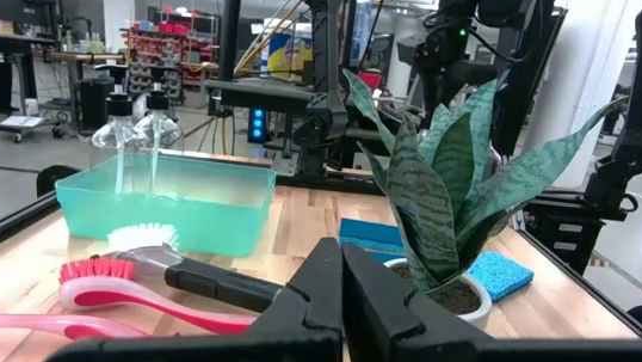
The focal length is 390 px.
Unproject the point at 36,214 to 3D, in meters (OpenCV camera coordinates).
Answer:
(-0.379, 0.045, 0.497)

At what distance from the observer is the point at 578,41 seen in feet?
11.509

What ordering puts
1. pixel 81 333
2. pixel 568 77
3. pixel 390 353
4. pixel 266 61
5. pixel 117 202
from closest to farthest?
1. pixel 390 353
2. pixel 81 333
3. pixel 117 202
4. pixel 266 61
5. pixel 568 77

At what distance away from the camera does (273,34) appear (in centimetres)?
103.8

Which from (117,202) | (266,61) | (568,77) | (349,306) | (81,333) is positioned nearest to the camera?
(349,306)

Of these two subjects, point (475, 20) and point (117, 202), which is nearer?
point (117, 202)

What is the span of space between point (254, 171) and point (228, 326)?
0.320 meters

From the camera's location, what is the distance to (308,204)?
26.78 inches

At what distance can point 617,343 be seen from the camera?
37 millimetres

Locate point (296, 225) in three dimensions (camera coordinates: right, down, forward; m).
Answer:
(-0.038, 0.068, 0.592)

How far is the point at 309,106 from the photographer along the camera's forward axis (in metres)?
0.692

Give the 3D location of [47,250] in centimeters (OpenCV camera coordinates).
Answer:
(-32.0, 8.1, 43.5)

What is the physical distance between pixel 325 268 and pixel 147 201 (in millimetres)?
422

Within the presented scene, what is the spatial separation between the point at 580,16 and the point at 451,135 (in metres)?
4.103

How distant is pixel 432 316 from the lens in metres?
0.065

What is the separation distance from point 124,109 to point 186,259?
0.203 metres

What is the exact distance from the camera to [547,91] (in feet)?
12.151

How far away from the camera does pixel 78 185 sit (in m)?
0.477

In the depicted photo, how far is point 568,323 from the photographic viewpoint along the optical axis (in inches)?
17.27

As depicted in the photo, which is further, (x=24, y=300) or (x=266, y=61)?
(x=266, y=61)

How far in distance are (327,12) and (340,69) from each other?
0.098 m

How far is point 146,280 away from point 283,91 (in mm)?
573

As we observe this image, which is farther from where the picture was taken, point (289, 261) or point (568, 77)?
point (568, 77)
